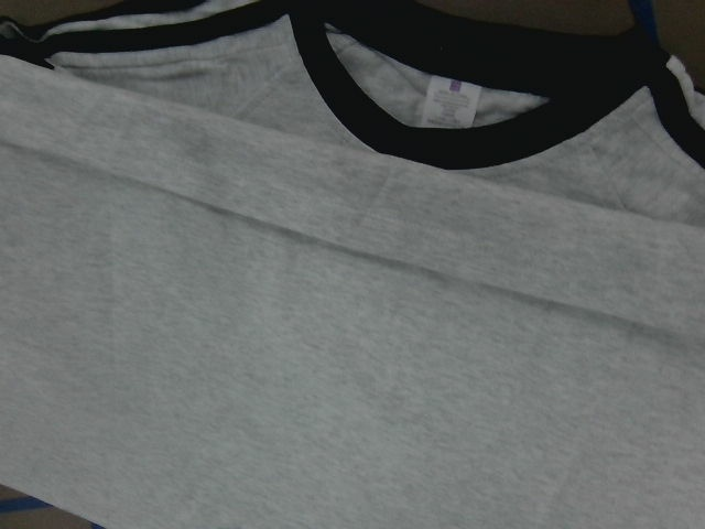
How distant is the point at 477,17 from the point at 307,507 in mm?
290

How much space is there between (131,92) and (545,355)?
271mm

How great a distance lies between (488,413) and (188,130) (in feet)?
0.72

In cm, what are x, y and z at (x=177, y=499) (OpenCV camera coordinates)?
(-11.2, 15.1, 32.4)

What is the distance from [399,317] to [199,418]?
0.475 ft

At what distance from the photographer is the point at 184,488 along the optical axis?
1.055 ft

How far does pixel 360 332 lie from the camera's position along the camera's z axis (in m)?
0.29

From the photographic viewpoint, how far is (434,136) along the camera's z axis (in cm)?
26.0

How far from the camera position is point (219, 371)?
1.024 feet

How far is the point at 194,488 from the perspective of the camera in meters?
0.32

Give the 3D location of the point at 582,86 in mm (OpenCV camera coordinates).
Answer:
(105, -81, 235)

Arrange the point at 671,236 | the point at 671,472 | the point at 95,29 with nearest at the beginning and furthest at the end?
the point at 671,236 → the point at 671,472 → the point at 95,29

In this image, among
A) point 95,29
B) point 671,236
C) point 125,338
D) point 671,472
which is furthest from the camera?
point 125,338

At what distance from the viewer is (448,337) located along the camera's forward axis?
27.1 cm

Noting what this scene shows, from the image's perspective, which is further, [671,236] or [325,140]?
[325,140]

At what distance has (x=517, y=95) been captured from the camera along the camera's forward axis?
0.810 ft

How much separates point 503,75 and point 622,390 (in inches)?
6.41

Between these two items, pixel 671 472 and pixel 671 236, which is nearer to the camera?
pixel 671 236

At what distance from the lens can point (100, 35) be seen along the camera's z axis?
0.29 meters

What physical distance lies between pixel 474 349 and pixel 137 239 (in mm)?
207

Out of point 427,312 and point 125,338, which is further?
point 125,338

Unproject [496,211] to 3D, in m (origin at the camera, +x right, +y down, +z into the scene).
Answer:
(0.069, -0.025, 0.246)

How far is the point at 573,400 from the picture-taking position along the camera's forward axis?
25.3cm
